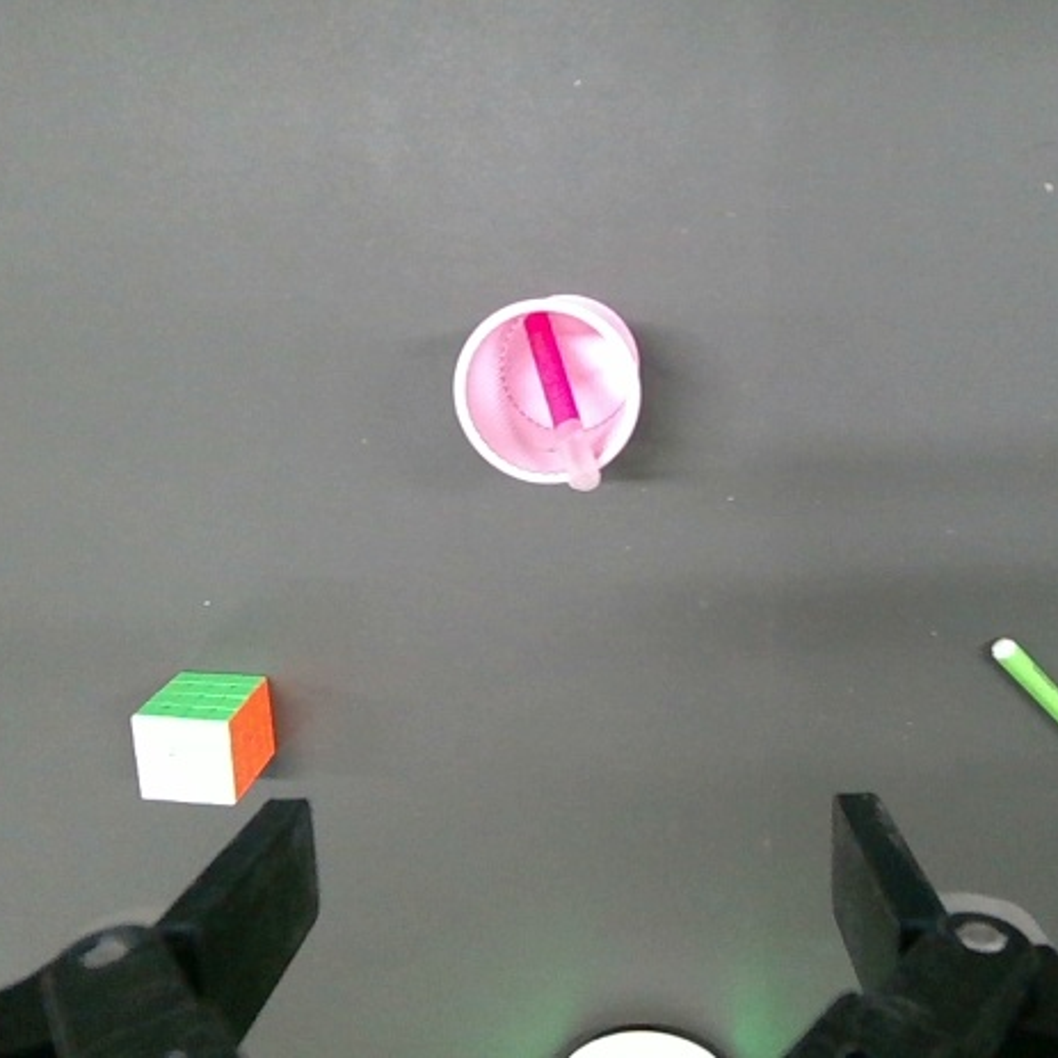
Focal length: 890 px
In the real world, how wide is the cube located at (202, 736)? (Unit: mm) 87 mm
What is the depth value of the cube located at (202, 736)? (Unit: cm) 54.2 cm
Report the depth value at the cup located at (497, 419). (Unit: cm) 47.9 cm
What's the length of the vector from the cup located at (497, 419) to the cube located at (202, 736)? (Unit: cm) 27.6 cm
